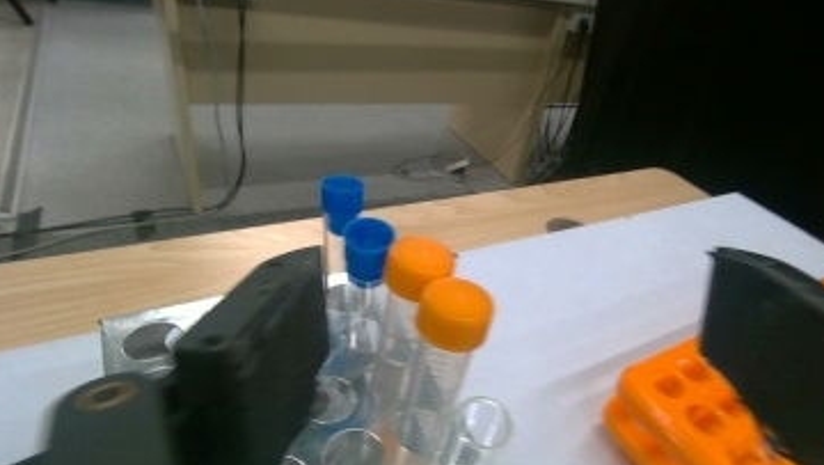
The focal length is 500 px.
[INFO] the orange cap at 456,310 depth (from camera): 13.4 cm.
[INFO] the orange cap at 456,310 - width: 1.9 cm.
